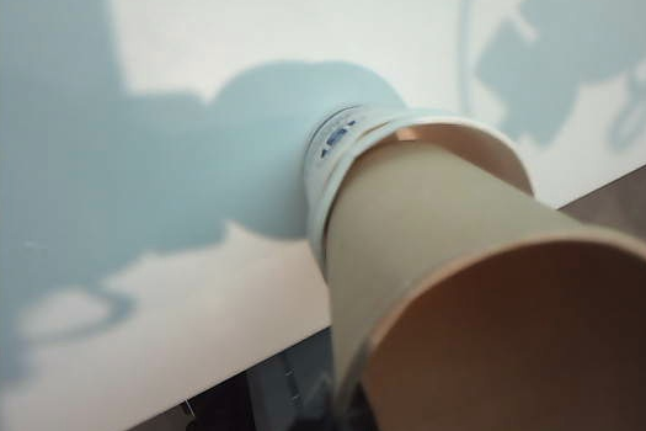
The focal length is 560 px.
the brown cup at pixel (481, 303) fingertip range = 3.0 inches.
end effector to the white cups at pixel (338, 150) axial = 4.1 inches.
